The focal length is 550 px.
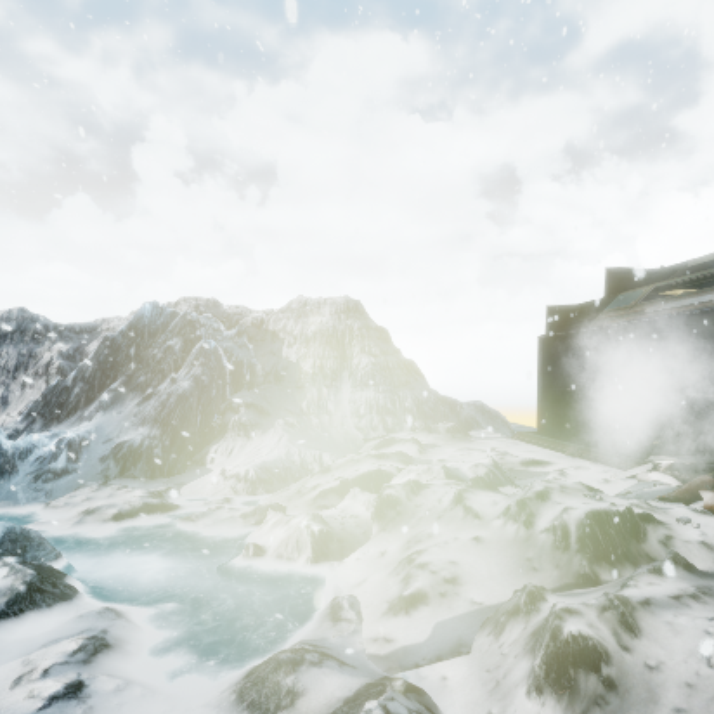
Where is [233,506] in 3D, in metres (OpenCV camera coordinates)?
(-2.52, 3.13, 11.52)

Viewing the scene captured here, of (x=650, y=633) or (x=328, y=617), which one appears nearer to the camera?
(x=650, y=633)

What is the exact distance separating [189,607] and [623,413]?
900 centimetres

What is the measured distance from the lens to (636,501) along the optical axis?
650cm

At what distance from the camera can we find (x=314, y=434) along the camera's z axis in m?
16.2

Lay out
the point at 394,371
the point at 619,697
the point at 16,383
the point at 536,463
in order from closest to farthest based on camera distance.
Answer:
the point at 619,697, the point at 536,463, the point at 394,371, the point at 16,383

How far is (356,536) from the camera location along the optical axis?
8311mm

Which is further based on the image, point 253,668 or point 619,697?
point 253,668

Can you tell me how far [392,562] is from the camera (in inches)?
279

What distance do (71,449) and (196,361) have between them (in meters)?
4.75

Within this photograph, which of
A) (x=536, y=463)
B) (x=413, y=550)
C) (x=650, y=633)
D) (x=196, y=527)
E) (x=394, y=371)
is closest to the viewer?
(x=650, y=633)

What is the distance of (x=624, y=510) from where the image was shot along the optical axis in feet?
19.3

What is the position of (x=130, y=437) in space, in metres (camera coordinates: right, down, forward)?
(-5.89, 2.17, 14.90)

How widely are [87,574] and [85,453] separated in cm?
632

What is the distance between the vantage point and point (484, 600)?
5.54 metres

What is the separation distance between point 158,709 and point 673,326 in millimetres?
9637

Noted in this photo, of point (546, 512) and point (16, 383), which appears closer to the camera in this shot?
point (546, 512)

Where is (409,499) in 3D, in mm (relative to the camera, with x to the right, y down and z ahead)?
(842, 2245, 8488)

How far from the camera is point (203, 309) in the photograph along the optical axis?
2247 cm

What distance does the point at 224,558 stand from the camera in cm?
891

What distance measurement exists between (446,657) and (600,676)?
5.28 feet

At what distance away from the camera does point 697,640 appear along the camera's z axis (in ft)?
12.0

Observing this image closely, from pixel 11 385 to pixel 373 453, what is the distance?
14515 millimetres
